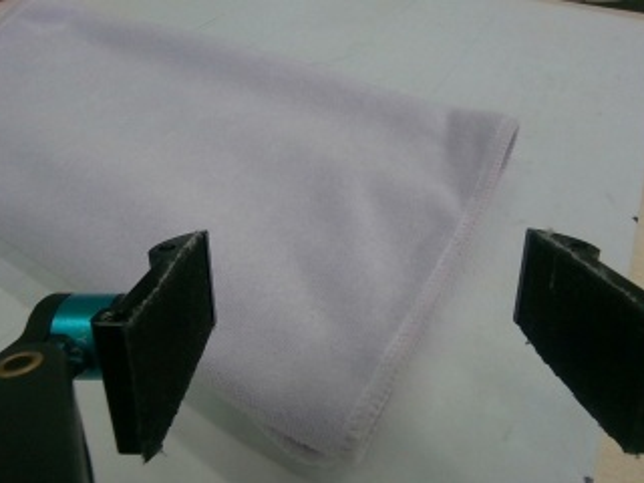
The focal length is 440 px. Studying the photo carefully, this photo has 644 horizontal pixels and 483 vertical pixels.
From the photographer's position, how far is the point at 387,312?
166 millimetres

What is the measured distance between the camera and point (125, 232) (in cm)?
20.2

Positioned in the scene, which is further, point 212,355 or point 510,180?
point 510,180

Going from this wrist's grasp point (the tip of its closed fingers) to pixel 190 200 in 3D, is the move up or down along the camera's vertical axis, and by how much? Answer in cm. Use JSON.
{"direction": "up", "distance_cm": 2.7}

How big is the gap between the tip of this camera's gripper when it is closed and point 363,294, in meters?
0.06

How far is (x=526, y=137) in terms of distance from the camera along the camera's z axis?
0.804 feet

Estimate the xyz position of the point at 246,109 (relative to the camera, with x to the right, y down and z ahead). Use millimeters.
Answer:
(-46, -81, 268)

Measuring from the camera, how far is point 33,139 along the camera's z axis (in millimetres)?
255

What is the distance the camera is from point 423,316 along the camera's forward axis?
16.6 cm

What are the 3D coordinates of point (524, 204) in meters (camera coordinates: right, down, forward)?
(0.097, -0.018, 0.210)

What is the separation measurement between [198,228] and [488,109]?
0.609 ft

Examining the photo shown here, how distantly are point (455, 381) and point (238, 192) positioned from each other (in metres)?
0.13

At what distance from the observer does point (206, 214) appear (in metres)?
0.21

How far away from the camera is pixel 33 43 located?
34.6 cm

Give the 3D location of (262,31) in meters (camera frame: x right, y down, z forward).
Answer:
(-0.048, -0.170, 0.351)

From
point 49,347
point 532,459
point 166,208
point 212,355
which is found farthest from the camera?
point 166,208

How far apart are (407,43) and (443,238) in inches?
8.08

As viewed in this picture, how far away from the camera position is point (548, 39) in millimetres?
330

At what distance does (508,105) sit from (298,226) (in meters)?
0.16

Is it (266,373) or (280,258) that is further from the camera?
(280,258)

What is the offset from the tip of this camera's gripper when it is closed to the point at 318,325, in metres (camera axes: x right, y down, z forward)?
(-0.009, 0.025, 0.054)

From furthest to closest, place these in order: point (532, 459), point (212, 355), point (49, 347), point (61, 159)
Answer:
1. point (61, 159)
2. point (212, 355)
3. point (532, 459)
4. point (49, 347)

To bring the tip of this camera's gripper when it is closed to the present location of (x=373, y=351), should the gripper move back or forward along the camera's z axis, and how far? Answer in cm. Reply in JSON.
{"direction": "forward", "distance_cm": 4.3}

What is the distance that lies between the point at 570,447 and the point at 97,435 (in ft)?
0.49

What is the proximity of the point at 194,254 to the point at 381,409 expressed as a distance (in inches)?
3.29

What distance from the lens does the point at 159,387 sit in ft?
0.24

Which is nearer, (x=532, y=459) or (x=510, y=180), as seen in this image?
(x=532, y=459)
